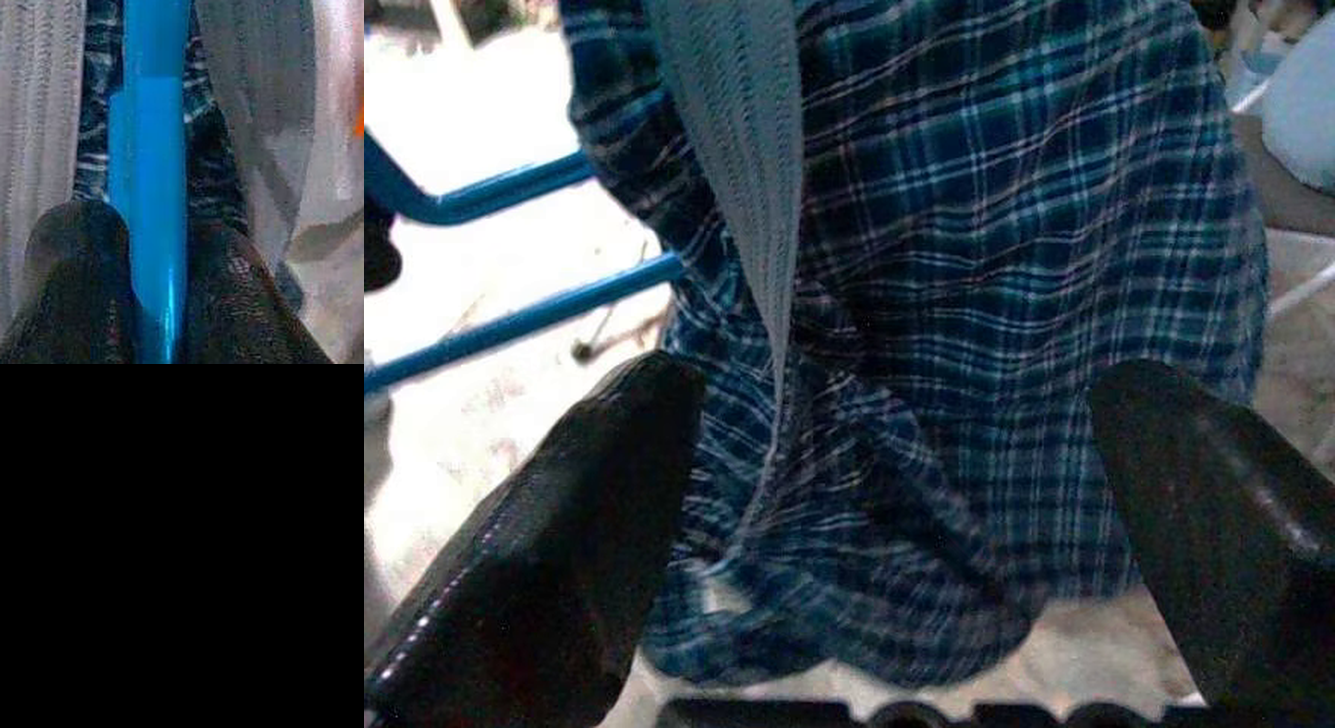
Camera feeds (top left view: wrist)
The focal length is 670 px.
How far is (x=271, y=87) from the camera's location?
7.54 inches

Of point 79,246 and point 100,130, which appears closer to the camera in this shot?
point 79,246

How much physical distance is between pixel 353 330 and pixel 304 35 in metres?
0.800

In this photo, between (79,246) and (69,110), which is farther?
(69,110)

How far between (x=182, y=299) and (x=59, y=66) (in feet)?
0.181

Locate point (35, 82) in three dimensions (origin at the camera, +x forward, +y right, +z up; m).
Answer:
(0.117, -0.026, 0.018)

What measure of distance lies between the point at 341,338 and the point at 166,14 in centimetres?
88.3

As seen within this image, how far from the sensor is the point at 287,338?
0.069 metres

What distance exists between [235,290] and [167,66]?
31mm

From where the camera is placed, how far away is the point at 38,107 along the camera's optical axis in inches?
4.64

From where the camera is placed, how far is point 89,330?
0.066 m

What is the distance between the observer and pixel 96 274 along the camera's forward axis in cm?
7.4

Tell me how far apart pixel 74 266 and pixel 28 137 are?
51 mm

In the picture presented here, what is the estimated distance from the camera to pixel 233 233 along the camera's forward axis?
84 millimetres

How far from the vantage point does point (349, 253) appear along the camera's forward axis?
1015 millimetres

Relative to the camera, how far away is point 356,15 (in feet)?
2.454

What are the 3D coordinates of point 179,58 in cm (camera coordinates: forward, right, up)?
(8.8, -0.1, 1.6)

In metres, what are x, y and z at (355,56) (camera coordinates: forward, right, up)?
(0.786, 0.192, 0.141)

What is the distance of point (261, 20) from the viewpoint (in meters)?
0.177
